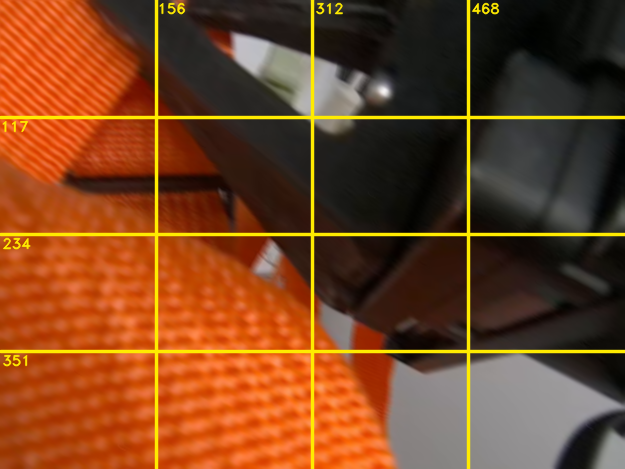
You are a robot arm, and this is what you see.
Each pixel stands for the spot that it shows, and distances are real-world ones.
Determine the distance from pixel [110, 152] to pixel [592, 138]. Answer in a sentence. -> My estimate is 9.1 cm.
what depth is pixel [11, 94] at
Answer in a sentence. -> It's 10.0 cm away.
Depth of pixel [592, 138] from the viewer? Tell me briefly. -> Roughly 6.2 cm.
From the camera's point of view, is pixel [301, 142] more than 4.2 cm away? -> yes
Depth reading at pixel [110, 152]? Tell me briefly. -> 11.6 cm, roughly.
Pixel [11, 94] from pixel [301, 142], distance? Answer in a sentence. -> It's about 5.4 cm.
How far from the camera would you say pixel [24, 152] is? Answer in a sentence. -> It's 10.0 cm away.
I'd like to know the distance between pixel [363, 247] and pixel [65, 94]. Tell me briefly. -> Straight line: 6.4 cm.
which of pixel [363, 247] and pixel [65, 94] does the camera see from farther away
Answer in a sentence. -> I'd go with pixel [65, 94].
